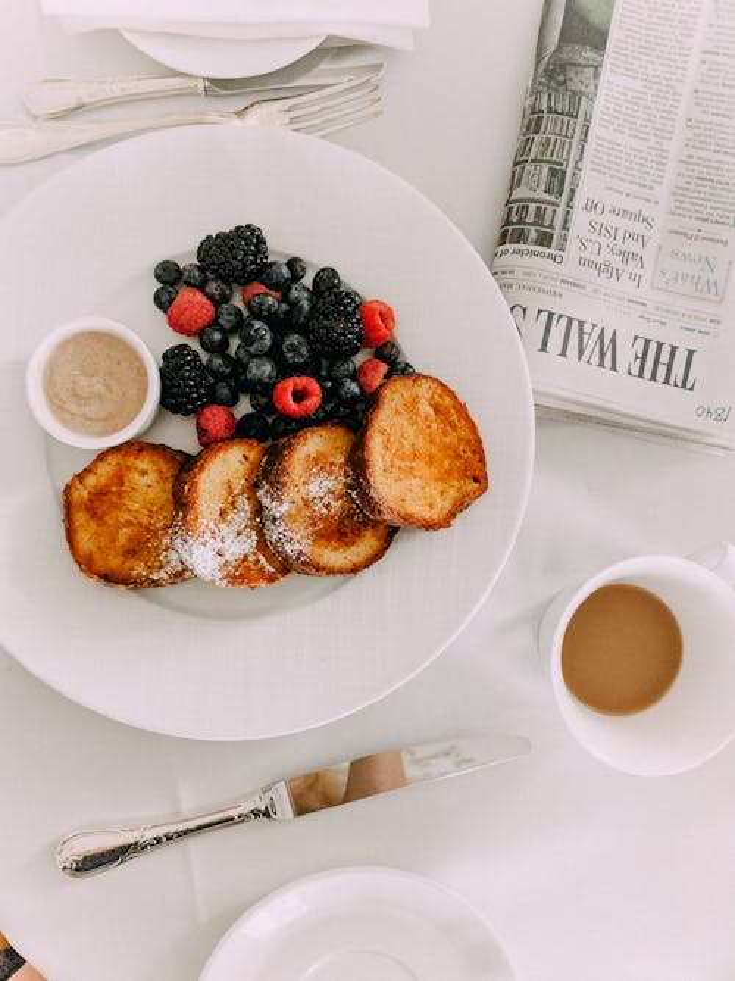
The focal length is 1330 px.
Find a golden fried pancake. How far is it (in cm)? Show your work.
Pixel: (418, 455)
Endpoints: (416, 374), (418, 527)
Span in the image = √((418 − 416)² + (527 − 374)²) = 153 px
True span ≈ 7.1 cm
Distance = focal length × true span / span in the image = 1330 × 7.1 / 153 = 61.7 cm
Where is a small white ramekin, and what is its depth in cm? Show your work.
Pixel: (40, 391)
Endpoints: (28, 364), (158, 406)
Span in the image = √((158 − 28)² + (406 − 364)²) = 137 px
True span ≈ 6.2 cm
Distance = focal length × true span / span in the image = 1330 × 6.2 / 137 = 60.2 cm
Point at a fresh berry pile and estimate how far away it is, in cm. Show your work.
Pixel: (268, 340)
Endpoints: (156, 305), (409, 372)
Span in the image = √((409 − 156)² + (372 − 305)²) = 262 px
True span ≈ 12.3 cm
Distance = focal length × true span / span in the image = 1330 × 12.3 / 262 = 62.4 cm
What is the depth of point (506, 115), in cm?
66.6
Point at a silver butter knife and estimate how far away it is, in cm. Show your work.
Pixel: (294, 797)
Endpoints: (56, 859), (528, 740)
Span in the image = √((528 − 56)² + (859 − 740)²) = 487 px
True span ≈ 23.4 cm
Distance = focal length × true span / span in the image = 1330 × 23.4 / 487 = 63.9 cm
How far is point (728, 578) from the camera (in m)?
0.604
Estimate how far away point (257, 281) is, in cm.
63.2
